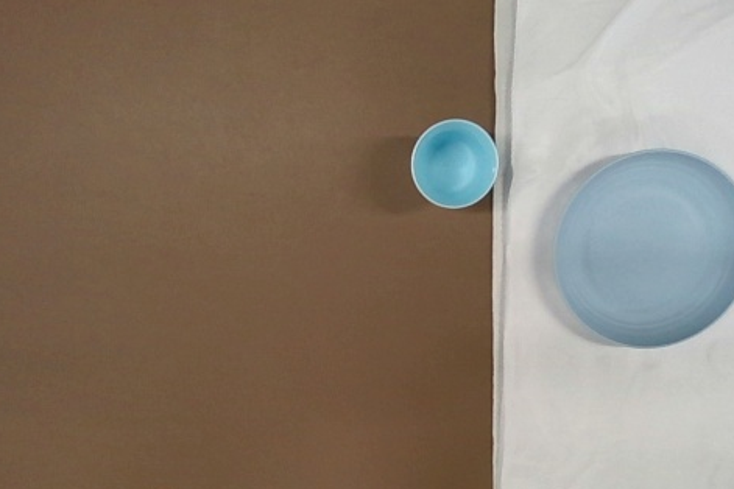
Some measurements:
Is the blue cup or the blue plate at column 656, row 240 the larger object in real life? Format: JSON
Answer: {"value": "blue plate"}
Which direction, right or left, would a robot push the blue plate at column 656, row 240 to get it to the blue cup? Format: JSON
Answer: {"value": "left"}
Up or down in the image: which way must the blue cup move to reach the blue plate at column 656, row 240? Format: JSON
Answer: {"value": "down"}
